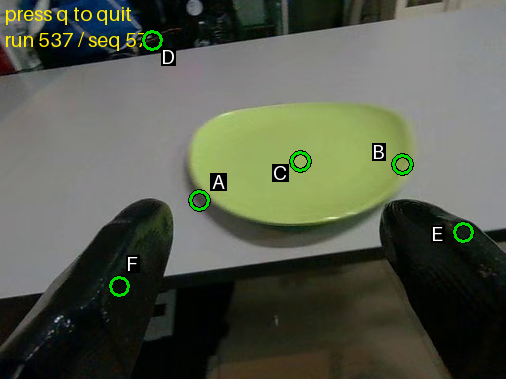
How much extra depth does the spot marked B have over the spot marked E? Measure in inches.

7.5 inches

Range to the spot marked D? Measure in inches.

36.1 inches

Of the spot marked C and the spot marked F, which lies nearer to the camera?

the spot marked F

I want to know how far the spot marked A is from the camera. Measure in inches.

10.9 inches

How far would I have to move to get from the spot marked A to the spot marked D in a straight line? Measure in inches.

31.9 inches

